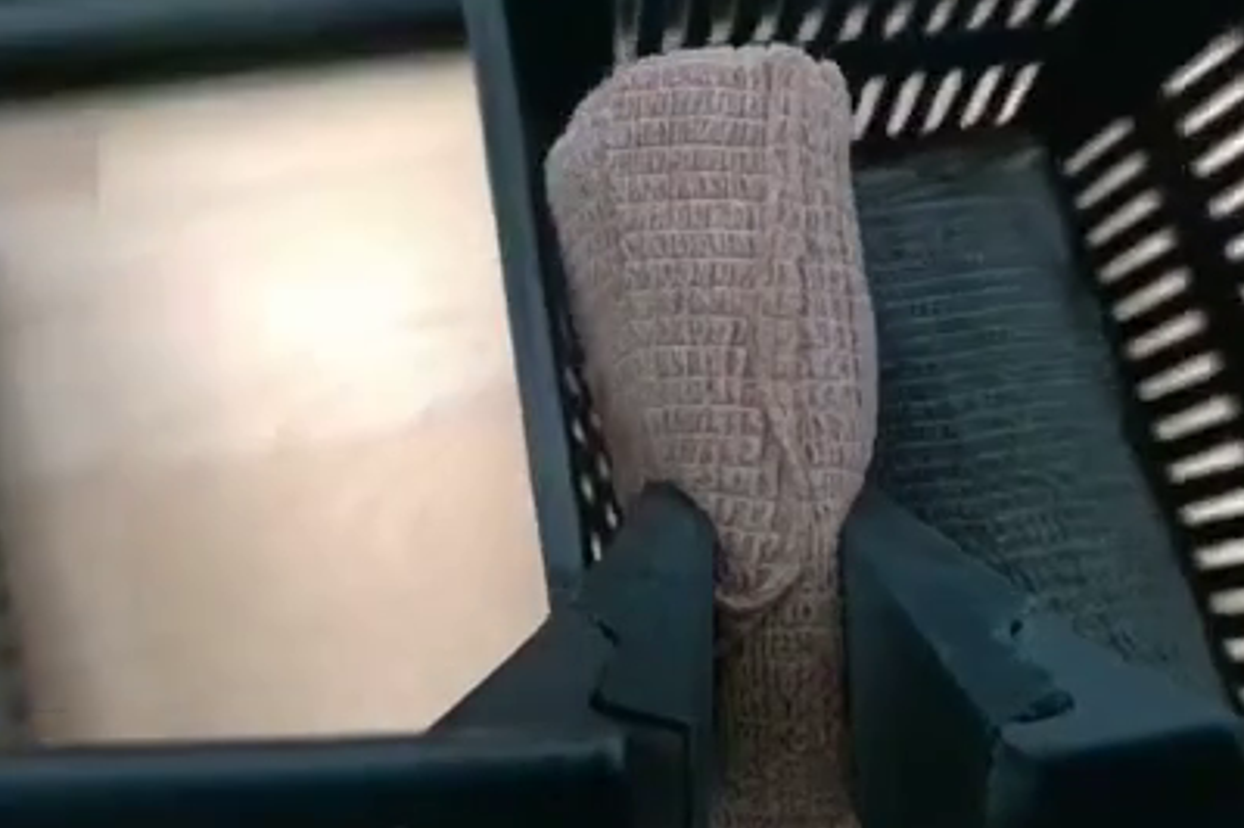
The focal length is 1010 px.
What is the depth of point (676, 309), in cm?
10.0
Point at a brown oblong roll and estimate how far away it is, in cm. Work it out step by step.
Position in the image: (701, 197)
Endpoints: (617, 484), (867, 457)
Apparent size = sqrt((867 - 617)^2 + (484 - 457)^2) = 251 px
True size: about 2.5 cm
Distance from the camera = focal length * true size / apparent size = 1010 * 2.5 / 251 = 10.1 cm
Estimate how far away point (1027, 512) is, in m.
0.161
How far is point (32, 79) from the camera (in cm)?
15.8
